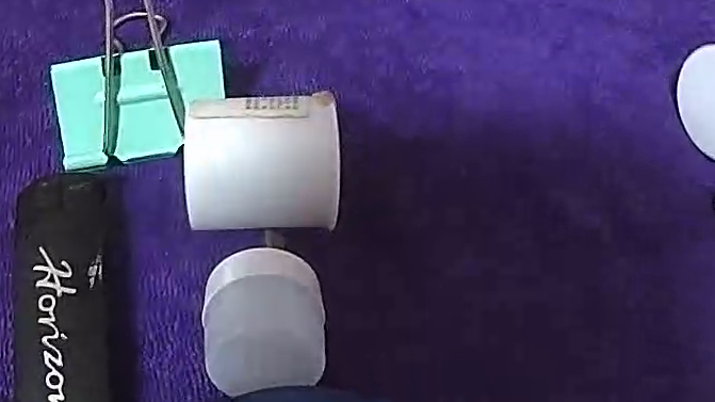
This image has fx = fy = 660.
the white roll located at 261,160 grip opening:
3.1 centimeters.
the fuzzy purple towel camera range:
15.2 centimeters.
